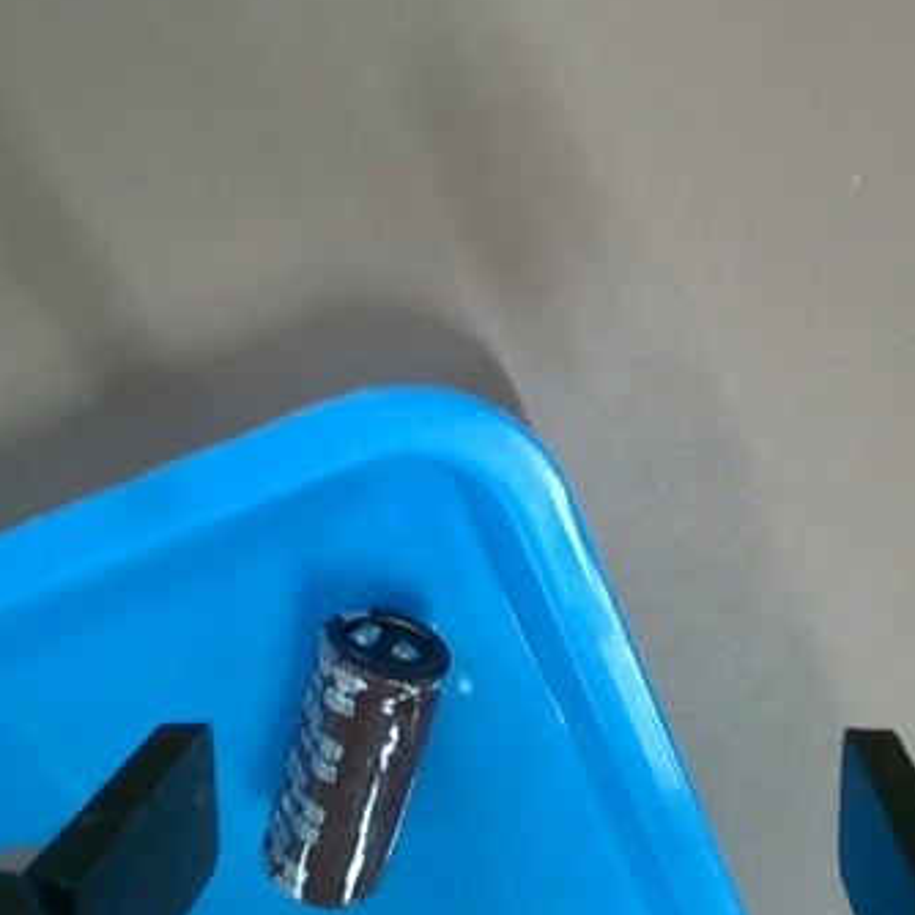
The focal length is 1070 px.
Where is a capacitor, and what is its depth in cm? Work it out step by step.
Pixel: (354, 754)
Endpoints: (313, 904), (396, 615)
Span in pixels = √((396 − 313)² + (904 − 615)²) = 301 px
Physical span ≈ 6.6 cm
Depth = focal length × physical span / span in pixels = 1070 × 6.6 / 301 = 23.5 cm
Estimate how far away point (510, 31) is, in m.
0.222
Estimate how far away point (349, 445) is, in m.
0.207
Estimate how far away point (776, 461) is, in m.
0.258
